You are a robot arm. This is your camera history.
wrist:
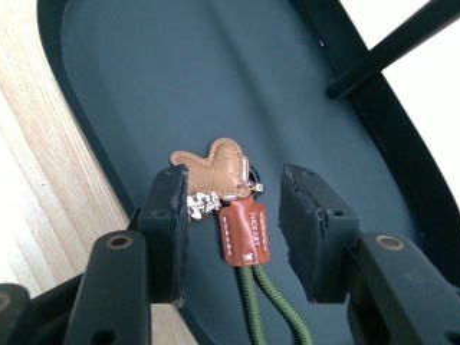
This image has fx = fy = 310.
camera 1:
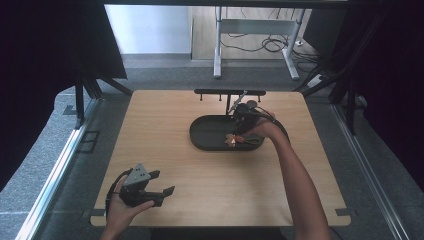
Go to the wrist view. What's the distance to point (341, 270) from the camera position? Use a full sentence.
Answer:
From where the picture was taken, point (341, 270) is about 76 mm away.
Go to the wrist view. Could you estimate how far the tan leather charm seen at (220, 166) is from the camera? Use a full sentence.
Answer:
The estimated depth of the tan leather charm seen at (220, 166) from the camera is 172 mm.
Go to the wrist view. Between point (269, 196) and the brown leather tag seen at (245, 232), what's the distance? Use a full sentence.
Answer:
The estimated distance from the brown leather tag seen at (245, 232) to point (269, 196) is 31 mm.
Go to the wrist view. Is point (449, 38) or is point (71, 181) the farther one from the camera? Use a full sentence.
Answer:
Comparing how far point (449, 38) and point (71, 181) are from the camera, the farther is point (449, 38).
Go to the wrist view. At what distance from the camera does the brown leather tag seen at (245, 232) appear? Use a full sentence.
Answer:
In camera coordinates, the brown leather tag seen at (245, 232) has a depth of 167 mm.
